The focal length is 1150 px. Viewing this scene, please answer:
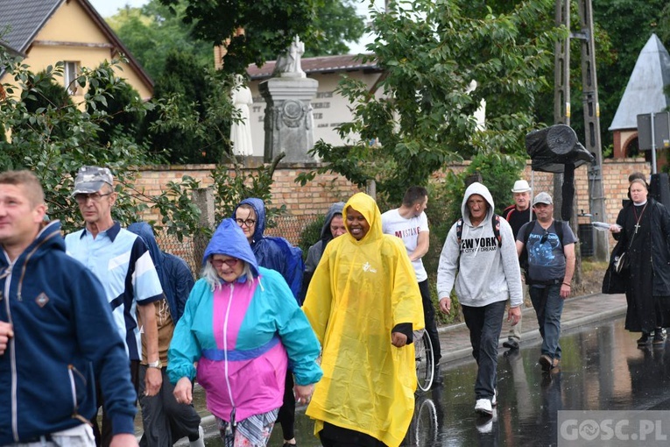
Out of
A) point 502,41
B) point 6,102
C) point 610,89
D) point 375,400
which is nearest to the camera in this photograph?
point 375,400

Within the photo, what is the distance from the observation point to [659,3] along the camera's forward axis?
40.7m

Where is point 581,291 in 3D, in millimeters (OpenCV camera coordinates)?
(4106, 1132, 19156)

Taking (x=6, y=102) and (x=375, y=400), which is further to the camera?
(x=6, y=102)

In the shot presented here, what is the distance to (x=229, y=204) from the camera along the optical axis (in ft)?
42.0

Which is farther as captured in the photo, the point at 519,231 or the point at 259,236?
the point at 519,231

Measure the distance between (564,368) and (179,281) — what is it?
18.7ft

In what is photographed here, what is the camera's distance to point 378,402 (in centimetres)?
701

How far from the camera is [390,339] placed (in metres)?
7.19

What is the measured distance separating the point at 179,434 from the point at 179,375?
3.75 feet

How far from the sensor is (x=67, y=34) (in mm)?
43781

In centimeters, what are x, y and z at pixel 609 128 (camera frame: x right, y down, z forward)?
(1152, -399, 4825)

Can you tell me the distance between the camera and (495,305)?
9.47 m

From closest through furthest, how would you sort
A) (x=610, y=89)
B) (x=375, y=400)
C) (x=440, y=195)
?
(x=375, y=400) → (x=440, y=195) → (x=610, y=89)

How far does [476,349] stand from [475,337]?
138 millimetres

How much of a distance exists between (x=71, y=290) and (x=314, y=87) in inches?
757

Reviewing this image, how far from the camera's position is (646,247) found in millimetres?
13367

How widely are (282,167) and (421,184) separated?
3.19 metres

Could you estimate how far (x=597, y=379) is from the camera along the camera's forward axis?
35.7ft

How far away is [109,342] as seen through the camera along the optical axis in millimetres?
4020

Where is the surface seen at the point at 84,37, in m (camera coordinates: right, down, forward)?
(-9.71, -7.21, 44.50)

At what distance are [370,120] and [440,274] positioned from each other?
4823mm

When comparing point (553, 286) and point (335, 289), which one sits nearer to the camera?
point (335, 289)
